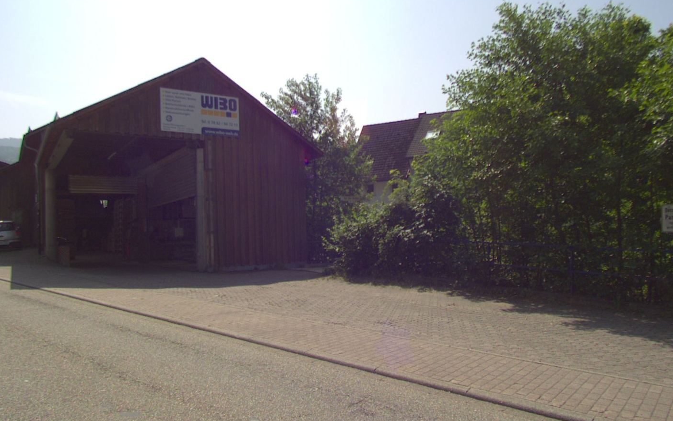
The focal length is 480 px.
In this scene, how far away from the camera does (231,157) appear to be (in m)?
18.2

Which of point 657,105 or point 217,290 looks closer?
point 657,105

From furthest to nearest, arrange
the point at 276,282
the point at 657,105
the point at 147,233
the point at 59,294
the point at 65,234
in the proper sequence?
1. the point at 65,234
2. the point at 147,233
3. the point at 276,282
4. the point at 59,294
5. the point at 657,105

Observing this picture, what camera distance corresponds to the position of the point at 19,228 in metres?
27.8

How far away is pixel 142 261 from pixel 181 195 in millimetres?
7109

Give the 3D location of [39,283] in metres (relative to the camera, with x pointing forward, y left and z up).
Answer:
(12.15, 7.76, -1.86)

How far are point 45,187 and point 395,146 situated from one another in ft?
94.8

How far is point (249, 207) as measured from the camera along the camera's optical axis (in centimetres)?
1848

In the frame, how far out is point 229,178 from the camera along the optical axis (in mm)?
18078

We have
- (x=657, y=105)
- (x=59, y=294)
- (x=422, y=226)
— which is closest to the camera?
(x=657, y=105)

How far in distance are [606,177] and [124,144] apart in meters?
15.8

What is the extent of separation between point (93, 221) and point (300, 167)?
1983 inches

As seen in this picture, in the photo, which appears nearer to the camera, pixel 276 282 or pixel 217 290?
pixel 217 290

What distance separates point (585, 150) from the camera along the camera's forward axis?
9626 millimetres

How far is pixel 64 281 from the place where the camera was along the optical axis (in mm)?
12778

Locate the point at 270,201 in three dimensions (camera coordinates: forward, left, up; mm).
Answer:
(19047, 2663, 329)

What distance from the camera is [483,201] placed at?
12.3 metres

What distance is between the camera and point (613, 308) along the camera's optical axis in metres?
9.08

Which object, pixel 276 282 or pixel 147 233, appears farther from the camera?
pixel 147 233

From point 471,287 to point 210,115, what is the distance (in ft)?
36.9

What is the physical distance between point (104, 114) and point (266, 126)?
239 inches

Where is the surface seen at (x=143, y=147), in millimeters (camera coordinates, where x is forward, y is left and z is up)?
(18367, 7535, 2410)

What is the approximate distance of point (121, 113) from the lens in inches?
626
